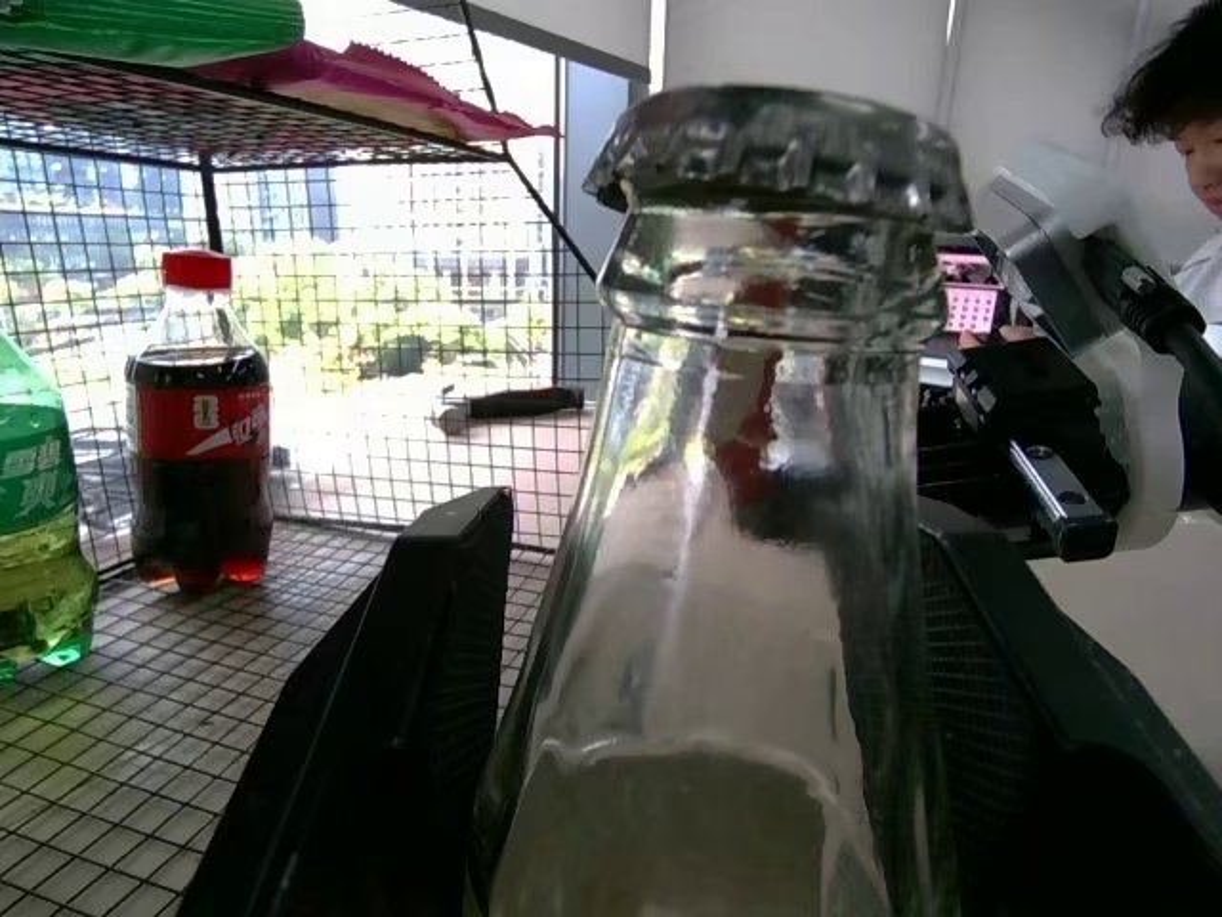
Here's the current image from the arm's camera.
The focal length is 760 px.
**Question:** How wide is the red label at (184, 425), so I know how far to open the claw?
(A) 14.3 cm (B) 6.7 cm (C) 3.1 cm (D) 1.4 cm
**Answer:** C

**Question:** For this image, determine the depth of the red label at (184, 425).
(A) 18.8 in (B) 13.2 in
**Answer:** B

